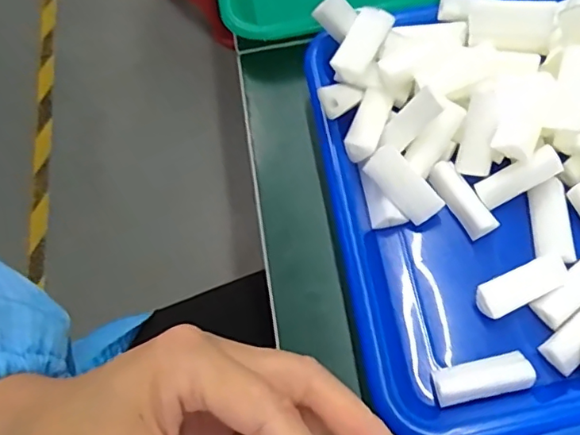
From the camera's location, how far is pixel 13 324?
25.7 centimetres

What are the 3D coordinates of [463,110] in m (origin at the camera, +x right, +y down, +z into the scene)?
(0.096, -0.059, 0.289)

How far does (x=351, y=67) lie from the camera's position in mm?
307

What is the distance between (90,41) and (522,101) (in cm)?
123.6

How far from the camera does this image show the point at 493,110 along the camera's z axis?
0.287m

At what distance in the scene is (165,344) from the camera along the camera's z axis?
206 millimetres

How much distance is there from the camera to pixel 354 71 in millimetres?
307

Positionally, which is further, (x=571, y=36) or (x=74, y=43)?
(x=74, y=43)

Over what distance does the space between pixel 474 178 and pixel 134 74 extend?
1.105 m

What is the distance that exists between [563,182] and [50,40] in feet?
4.151

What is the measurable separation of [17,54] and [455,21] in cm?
116.6

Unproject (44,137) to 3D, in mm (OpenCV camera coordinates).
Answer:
(-518, -170, 1191)

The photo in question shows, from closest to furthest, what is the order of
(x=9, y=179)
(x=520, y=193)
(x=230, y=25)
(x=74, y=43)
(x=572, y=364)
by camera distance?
(x=572, y=364), (x=520, y=193), (x=230, y=25), (x=9, y=179), (x=74, y=43)

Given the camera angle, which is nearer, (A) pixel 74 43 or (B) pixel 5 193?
(B) pixel 5 193

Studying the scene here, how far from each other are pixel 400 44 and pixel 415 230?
0.109 meters

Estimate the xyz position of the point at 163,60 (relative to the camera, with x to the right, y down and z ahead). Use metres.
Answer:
(-0.284, -0.356, 1.243)

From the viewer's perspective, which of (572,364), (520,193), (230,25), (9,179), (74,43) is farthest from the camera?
(74,43)

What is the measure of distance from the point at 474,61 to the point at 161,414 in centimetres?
23.8

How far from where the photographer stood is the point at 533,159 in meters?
0.275

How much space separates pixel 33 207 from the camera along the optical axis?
3.774ft

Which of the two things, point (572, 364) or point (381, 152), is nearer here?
point (572, 364)

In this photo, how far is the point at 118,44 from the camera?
1.294m

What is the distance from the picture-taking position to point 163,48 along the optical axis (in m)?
1.250
